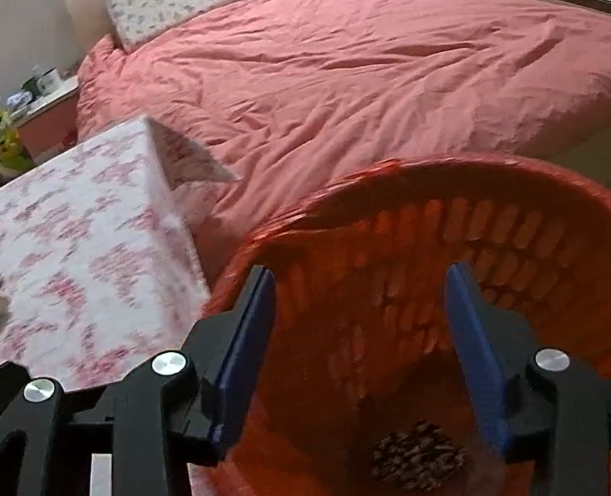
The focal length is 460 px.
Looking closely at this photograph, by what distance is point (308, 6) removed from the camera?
157.8cm

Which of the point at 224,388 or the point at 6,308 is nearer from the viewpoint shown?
the point at 224,388

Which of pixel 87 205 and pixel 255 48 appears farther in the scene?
pixel 255 48

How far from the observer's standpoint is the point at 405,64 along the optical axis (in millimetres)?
988

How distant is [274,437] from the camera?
284 mm

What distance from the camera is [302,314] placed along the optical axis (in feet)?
1.105

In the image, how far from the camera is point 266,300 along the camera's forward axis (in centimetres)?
11.6

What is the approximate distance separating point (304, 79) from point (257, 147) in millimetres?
323

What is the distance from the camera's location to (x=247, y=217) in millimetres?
722

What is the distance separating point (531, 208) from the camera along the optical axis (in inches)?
10.92

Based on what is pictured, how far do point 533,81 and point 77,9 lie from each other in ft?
6.941

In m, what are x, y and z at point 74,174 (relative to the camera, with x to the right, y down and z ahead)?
(-0.259, -0.071, 0.461)

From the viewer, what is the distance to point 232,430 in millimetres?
81

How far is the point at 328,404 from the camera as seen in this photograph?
381mm

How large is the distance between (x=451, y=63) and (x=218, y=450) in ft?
3.352

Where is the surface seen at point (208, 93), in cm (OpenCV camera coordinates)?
(-27.8, -42.0, 120.2)

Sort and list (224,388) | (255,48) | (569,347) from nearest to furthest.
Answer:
(224,388) < (569,347) < (255,48)

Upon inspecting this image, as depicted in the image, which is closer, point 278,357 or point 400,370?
point 278,357

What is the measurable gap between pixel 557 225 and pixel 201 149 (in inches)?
18.67

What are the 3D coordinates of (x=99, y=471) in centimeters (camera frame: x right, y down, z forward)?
(-10.8, 12.0, 20.1)

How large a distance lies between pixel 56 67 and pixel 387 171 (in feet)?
7.844

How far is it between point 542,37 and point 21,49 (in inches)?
94.05

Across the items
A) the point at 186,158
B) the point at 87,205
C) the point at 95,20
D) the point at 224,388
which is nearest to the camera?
the point at 224,388
